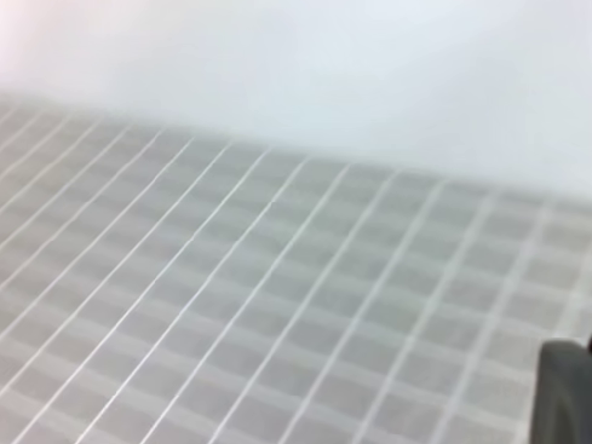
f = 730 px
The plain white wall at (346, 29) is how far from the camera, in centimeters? 59.4 centimeters.
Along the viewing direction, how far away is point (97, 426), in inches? The camera is 22.1 inches from point (97, 426).
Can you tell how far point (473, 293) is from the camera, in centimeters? Estimated at 58.3 centimeters.
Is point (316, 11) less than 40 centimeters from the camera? no
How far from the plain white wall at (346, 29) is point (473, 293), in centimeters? ~23.3 centimeters
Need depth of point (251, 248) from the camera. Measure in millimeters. 680 millimeters or so.
